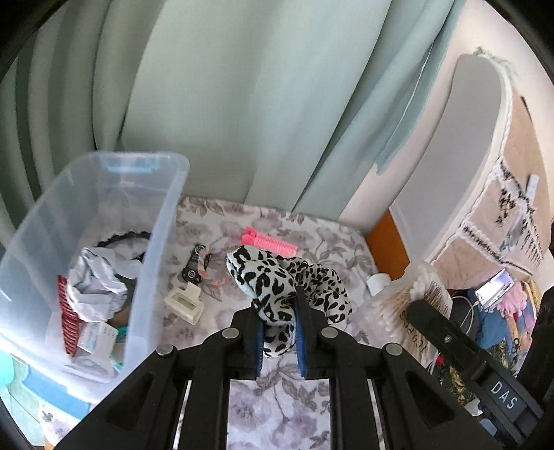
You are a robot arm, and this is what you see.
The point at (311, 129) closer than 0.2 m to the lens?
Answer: Nope.
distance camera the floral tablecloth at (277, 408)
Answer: 0.220 m.
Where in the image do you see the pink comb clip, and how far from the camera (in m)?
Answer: (270, 241), 0.404 m
